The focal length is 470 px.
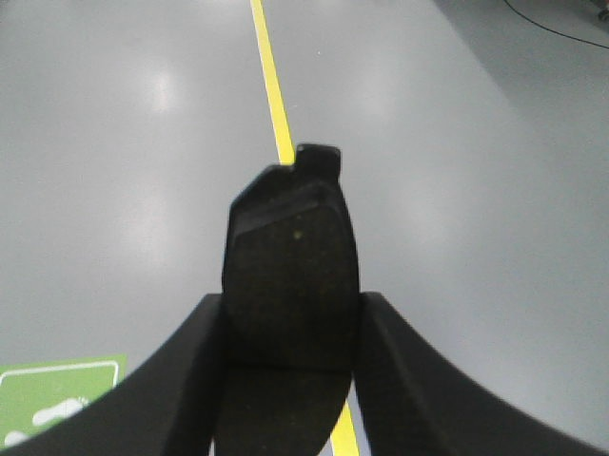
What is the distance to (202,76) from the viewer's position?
2.026 meters

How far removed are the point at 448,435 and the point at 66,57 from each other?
239.4cm

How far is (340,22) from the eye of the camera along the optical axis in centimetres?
247.6

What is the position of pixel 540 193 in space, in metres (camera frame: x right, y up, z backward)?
(0.831, 0.048, -1.586)

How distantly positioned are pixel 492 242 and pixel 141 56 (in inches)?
65.45

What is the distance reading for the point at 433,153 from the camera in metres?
1.719

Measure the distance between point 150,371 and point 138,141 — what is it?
5.649ft

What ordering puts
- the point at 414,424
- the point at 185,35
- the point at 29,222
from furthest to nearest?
1. the point at 185,35
2. the point at 29,222
3. the point at 414,424

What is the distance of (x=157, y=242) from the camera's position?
1.379 m

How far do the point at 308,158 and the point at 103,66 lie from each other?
220.3 cm

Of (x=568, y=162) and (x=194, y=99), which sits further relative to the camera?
(x=194, y=99)

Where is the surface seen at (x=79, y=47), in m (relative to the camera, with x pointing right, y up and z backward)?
(-0.974, 0.732, -2.173)

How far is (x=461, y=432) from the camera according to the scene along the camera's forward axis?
0.071 metres

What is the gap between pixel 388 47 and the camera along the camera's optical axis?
2.290 metres

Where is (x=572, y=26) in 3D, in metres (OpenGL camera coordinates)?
(1.494, 0.971, -2.528)

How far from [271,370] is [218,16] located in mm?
2569

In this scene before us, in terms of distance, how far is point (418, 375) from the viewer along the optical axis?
0.086 meters

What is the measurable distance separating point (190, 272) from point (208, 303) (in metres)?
1.229

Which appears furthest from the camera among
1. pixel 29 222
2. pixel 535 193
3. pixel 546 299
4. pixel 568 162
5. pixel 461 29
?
pixel 461 29

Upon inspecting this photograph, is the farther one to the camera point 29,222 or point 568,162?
point 568,162

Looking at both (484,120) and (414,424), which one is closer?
(414,424)

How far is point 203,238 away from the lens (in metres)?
1.391

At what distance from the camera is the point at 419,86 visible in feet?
6.700
